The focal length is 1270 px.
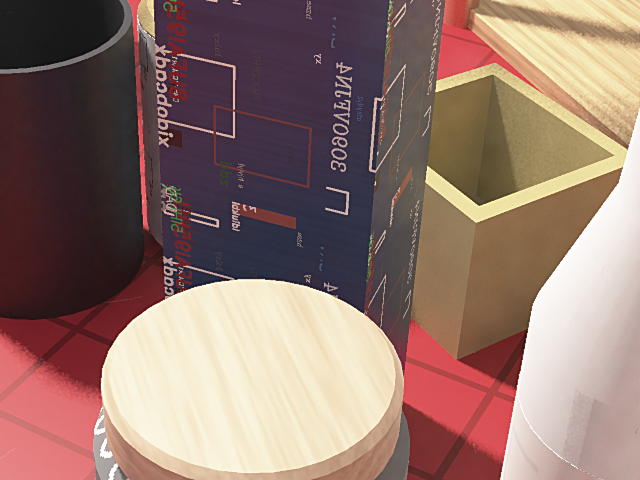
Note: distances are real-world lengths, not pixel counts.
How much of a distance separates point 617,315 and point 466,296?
0.203 m

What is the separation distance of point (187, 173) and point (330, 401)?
0.133 m

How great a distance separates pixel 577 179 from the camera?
1.609 ft

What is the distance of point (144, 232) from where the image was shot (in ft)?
1.851

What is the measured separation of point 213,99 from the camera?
360mm

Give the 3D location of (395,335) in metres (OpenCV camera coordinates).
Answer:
(0.026, 0.033, 0.441)

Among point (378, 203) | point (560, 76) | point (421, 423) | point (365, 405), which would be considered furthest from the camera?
point (560, 76)

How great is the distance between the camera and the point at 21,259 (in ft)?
1.624

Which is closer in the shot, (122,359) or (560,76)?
(122,359)

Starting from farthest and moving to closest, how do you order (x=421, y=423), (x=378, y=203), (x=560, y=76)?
(x=560, y=76)
(x=421, y=423)
(x=378, y=203)

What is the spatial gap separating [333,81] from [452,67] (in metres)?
0.367

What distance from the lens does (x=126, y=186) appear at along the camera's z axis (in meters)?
0.508

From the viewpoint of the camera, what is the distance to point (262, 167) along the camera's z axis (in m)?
0.368

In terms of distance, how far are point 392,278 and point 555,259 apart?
118mm

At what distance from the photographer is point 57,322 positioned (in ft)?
1.682

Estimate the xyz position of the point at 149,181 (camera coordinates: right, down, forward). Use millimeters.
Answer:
(-72, -25, 538)

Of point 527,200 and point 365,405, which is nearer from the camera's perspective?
point 365,405

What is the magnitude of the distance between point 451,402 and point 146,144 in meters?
0.166

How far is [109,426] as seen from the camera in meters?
0.263

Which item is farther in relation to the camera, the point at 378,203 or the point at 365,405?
the point at 378,203

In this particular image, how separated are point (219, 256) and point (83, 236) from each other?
0.401 ft

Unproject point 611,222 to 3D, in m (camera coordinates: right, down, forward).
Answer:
(0.066, -0.004, 0.285)

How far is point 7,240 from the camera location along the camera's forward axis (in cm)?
48.9
